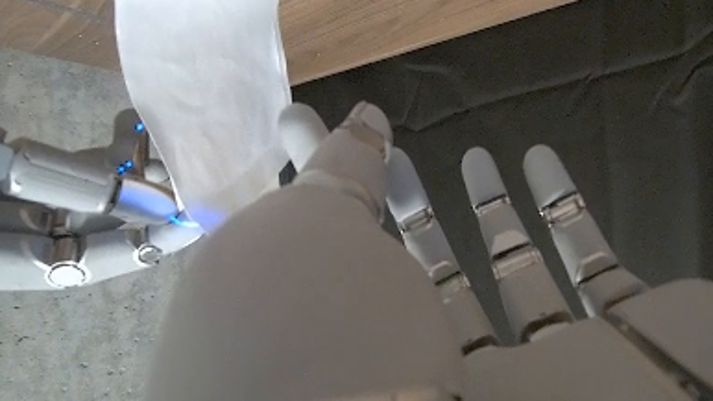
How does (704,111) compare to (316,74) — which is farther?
(316,74)

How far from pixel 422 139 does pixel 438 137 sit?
0.033 metres

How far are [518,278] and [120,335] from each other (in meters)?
0.857

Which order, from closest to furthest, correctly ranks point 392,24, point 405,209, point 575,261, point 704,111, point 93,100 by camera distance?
1. point 575,261
2. point 405,209
3. point 704,111
4. point 392,24
5. point 93,100

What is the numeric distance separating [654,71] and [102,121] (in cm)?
83.7

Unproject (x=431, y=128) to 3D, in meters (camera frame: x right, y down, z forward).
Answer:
(0.118, -0.099, 0.630)

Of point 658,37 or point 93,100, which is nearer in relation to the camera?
point 658,37

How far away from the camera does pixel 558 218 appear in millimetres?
125

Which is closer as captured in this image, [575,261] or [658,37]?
[575,261]

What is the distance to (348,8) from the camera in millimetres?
517

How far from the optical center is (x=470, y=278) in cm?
57.1

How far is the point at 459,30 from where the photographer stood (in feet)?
1.815

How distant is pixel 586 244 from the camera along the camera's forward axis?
115 mm

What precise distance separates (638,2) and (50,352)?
947 millimetres

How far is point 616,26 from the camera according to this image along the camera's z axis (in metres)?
0.424

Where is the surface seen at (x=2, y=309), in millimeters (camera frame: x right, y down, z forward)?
(-524, 158, 707)

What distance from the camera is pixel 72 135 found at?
0.778m

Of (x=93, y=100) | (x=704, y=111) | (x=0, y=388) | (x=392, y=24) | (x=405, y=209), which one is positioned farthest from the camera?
(x=93, y=100)

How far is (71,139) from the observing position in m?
0.776

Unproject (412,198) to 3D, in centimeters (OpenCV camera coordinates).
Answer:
(2.0, 0.0, 13.8)

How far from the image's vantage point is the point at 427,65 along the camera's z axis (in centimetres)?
63.3

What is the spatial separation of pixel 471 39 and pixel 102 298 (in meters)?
0.730

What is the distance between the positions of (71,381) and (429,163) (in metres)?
0.685
